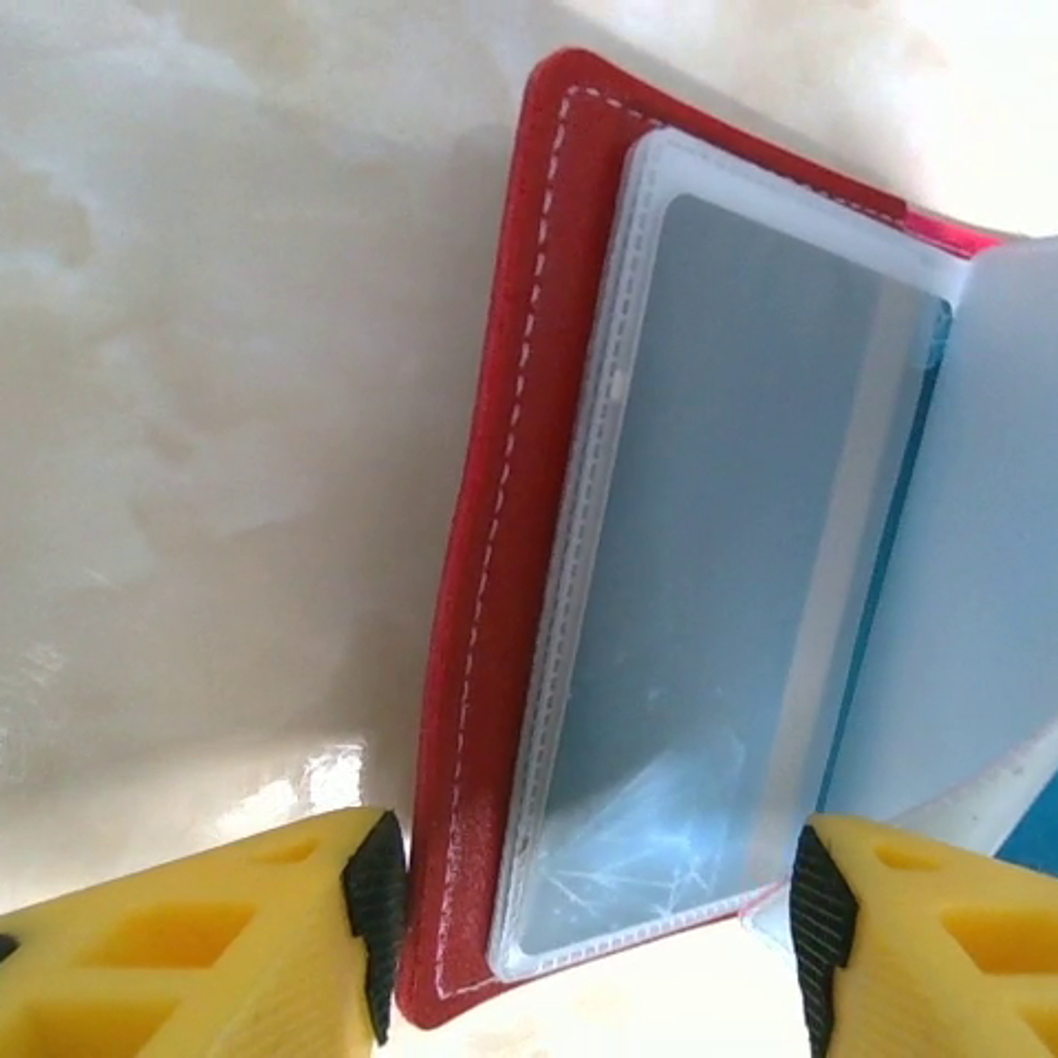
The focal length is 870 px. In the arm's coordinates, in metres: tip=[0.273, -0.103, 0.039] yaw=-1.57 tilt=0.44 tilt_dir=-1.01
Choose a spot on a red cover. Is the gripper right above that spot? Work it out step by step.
Red cover: at (585, 109)
Where the gripper would land: (574, 817)
Offset right in the image ≈ 0.001 m
Offset up in the image ≈ 0.077 m
Image right, in the arm's axes = (cos(yaw), sin(yaw)) = (cos(-1.57), sin(-1.57)) = (0.001, -1.000)
Image up, in the arm's axes = (-sin(yaw), cos(yaw)) = (1.000, 0.001)
Move = offset right × image right + offset up × image up = 0.001 × (0.001, -1.000) + 0.077 × (1.000, 0.001) = (0.077, -0.001) m
Goal = tip + move = (0.273, -0.103) + (0.077, -0.001) = (0.350, -0.104) m
Distance to move = √(0.077² + (-0.001)²) = 0.077 m
Lined up (within 0.02 m)? 0.077 ≥ 0.02, so no
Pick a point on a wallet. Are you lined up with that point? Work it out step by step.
Wallet: at (843, 474)
Where the gripper would land: (574, 817)
Offset right in the image ≈ 0.038 m
Offset up in the image ≈ 0.038 m
Image right, in the arm's axes = (cos(yaw), sin(yaw)) = (cos(-1.57), sin(-1.57)) = (0.001, -1.000)
Image up, in the arm's axes = (-sin(yaw), cos(yaw)) = (1.000, 0.001)
Move = offset right × image right + offset up × image up = 0.038 × (0.001, -1.000) + 0.038 × (1.000, 0.001) = (0.038, -0.038) m
Goal = tip + move = (0.273, -0.103) + (0.038, -0.038) = (0.311, -0.141) m
Distance to move = √(0.038² + (-0.038)²) = 0.054 m
Lined up (within 0.02 m)? 0.054 ≥ 0.02, so no
